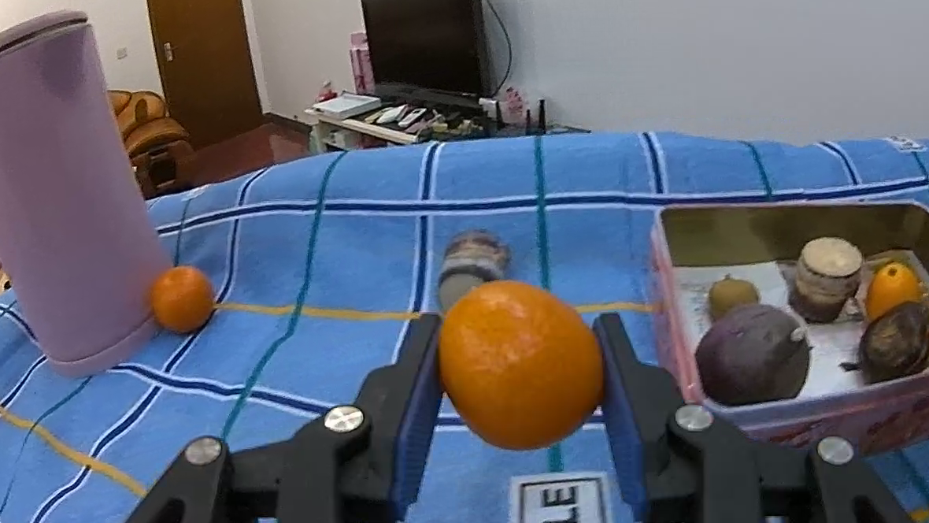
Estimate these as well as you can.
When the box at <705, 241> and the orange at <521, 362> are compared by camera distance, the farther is the box.
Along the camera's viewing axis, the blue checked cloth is 310 millimeters out.
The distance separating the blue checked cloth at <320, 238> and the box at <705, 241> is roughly 251 millimeters.
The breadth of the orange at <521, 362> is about 33 millimeters.
